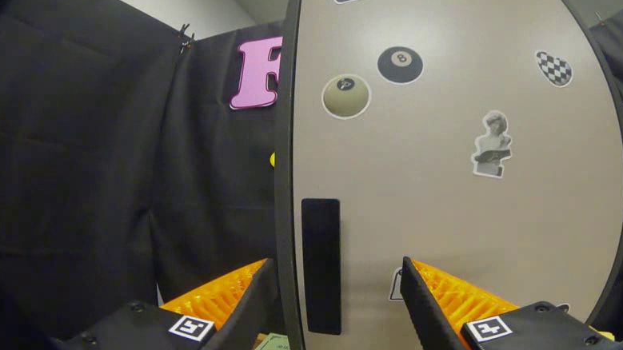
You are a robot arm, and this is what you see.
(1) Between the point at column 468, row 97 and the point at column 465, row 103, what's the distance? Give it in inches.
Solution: 0.3
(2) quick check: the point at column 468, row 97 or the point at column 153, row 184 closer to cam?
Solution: point at column 468, row 97
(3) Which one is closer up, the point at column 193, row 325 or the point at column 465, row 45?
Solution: point at column 193, row 325
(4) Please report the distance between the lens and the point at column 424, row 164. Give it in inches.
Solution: 7.0
